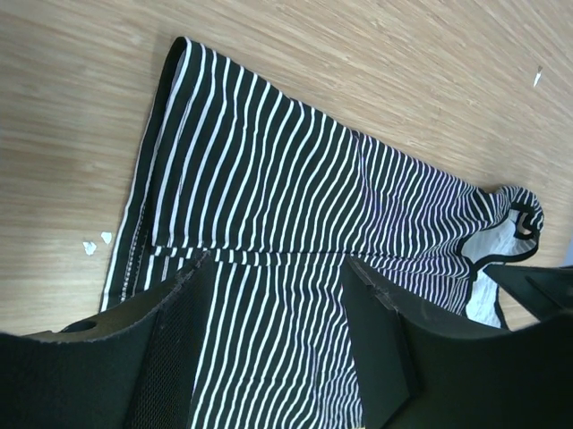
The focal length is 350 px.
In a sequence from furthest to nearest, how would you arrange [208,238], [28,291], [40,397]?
[208,238] > [28,291] > [40,397]

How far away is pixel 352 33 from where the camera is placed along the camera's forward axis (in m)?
0.266

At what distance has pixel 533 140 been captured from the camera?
47.0cm

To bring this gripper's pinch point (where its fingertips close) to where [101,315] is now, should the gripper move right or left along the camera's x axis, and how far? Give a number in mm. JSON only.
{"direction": "left", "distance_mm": 40}

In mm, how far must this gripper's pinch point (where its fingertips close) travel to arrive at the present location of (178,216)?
96

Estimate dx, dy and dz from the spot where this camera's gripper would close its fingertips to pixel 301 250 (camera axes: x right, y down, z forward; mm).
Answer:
(15, 9, 135)

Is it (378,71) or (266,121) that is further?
(378,71)

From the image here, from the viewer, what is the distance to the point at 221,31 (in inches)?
8.34

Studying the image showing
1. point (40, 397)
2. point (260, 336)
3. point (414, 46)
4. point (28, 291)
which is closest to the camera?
point (40, 397)

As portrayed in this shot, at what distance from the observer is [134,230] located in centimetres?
20.8

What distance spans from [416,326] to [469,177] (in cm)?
38.3

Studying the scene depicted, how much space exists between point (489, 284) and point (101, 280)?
488mm

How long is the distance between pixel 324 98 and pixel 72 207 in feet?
0.603

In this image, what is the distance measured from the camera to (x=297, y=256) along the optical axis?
0.283m

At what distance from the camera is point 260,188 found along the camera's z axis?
249 millimetres

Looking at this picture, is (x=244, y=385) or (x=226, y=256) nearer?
(x=226, y=256)

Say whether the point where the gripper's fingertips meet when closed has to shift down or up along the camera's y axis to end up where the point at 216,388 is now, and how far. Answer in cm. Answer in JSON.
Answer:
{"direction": "down", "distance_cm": 11.3}

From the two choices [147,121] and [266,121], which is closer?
[147,121]

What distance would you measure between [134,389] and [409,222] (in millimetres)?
328

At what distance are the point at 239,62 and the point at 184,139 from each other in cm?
6.2

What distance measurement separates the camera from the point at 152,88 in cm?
19.8

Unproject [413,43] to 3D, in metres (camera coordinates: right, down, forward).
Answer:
(0.110, -0.151, 0.304)

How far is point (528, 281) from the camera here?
0.356 metres

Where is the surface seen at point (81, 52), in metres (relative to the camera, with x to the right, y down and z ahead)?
(-0.104, -0.083, 0.175)

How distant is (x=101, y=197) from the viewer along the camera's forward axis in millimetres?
195

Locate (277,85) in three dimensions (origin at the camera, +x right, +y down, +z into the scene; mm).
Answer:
(-7, -90, 241)
